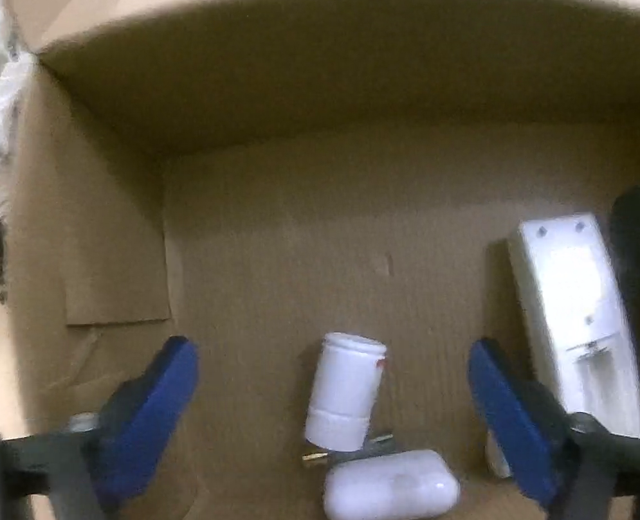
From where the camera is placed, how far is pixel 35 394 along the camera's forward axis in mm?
91

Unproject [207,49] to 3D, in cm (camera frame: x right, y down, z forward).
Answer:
(-3.6, -6.6, 10.9)

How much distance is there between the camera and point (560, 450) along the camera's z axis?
0.212ft

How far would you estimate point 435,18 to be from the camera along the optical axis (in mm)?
103

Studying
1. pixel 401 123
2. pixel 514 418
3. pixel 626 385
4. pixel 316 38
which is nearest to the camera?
pixel 514 418

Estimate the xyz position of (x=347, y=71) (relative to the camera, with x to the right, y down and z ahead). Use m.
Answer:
(0.010, -0.069, 0.133)

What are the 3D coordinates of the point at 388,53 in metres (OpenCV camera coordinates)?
(0.023, -0.071, 0.122)

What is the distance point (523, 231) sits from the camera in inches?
6.28

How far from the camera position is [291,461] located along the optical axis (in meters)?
0.173

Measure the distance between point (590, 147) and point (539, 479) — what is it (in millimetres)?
192

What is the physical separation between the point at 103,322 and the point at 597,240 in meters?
0.219

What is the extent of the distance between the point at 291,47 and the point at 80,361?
0.129 meters

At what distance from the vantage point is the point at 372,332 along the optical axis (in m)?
0.179

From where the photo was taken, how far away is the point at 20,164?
9.4cm

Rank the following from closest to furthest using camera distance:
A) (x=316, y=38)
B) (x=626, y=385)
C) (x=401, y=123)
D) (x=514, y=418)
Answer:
(x=514, y=418)
(x=316, y=38)
(x=626, y=385)
(x=401, y=123)

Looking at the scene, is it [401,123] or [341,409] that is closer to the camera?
[341,409]

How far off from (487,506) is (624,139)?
0.212 m

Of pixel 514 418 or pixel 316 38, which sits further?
pixel 316 38

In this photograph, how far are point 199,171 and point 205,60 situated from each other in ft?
0.267

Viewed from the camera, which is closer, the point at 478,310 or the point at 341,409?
the point at 341,409

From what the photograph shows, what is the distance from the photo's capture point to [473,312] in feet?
0.580

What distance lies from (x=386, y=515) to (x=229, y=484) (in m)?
0.080

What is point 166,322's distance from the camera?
0.606 ft
